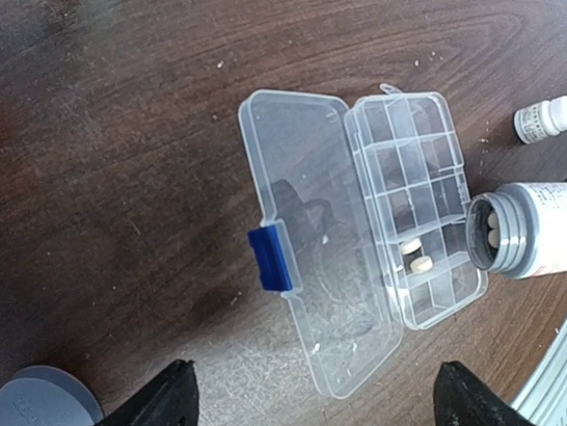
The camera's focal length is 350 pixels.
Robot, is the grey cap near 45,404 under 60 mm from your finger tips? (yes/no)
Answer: No
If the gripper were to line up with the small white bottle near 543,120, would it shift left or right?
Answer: From the hand's current position, the small white bottle near 543,120 is to the right.
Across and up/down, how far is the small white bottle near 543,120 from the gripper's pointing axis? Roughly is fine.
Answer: To center the small white bottle near 543,120 on the tool axis, the gripper moves 7 in right and 2 in up.
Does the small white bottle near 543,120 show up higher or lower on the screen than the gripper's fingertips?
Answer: The small white bottle near 543,120 is higher in the shot.
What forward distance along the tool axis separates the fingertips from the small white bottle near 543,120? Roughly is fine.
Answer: The remaining forward travel before the fingers are even with the small white bottle near 543,120 is 7 in.
